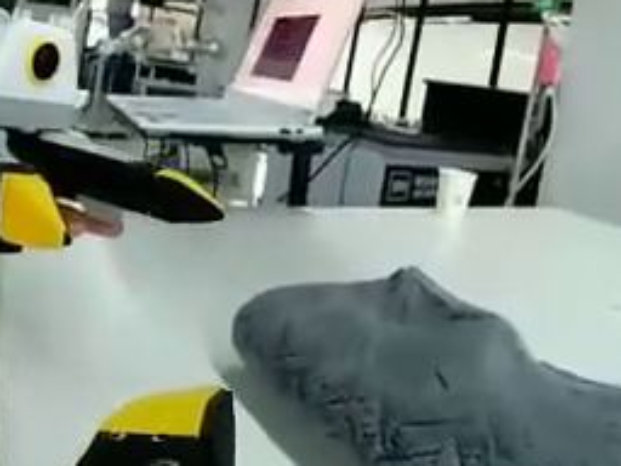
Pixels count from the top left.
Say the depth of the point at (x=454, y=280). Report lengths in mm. 572 mm, roughly.
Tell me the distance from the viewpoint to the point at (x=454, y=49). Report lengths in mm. Roughly 4152 mm from the viewpoint.
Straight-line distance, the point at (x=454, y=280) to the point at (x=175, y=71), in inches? Straight line: 200.3 in.
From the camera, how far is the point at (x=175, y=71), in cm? 508.9 cm from the camera.
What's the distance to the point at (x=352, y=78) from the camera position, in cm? I'd say 531.1 cm.
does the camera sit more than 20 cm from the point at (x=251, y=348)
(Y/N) Y
